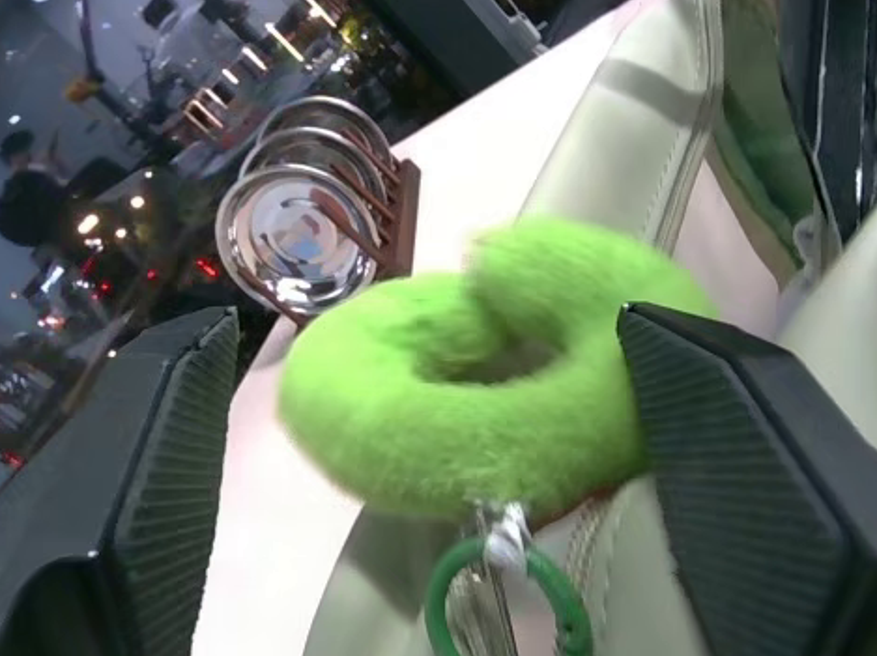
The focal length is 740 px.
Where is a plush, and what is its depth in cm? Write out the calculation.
Location: (442, 391)
Edge pixels: (320, 465), (699, 292)
Apparent size = sqrt((699 - 320)^2 + (465 - 292)^2) = 417 px
Physical size ≈ 6.2 cm
Distance from the camera = focal length * physical size / apparent size = 740 * 6.2 / 417 = 11.0 cm
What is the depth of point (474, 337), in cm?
11.3
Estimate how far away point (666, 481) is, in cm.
8.8
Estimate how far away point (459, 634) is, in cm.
10.3
